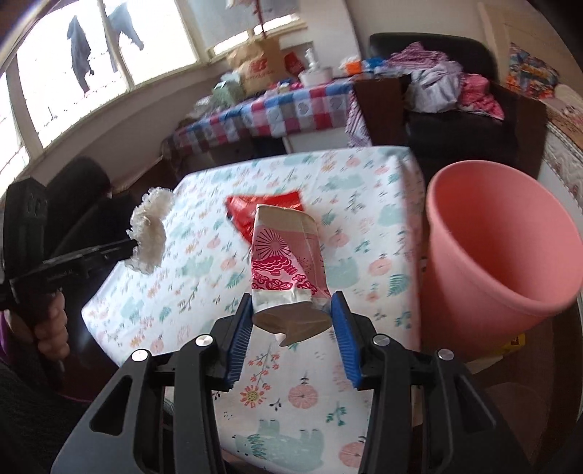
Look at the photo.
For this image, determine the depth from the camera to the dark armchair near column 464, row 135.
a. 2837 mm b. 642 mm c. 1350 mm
b

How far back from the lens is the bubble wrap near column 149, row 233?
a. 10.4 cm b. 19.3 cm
b

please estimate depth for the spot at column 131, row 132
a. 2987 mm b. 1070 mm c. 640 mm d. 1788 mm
b

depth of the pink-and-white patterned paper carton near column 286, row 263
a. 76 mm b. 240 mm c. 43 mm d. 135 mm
d

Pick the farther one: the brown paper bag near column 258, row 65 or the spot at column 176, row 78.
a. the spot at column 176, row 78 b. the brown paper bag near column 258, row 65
a

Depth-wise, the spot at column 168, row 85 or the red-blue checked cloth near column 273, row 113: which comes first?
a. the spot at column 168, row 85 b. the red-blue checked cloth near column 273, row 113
b

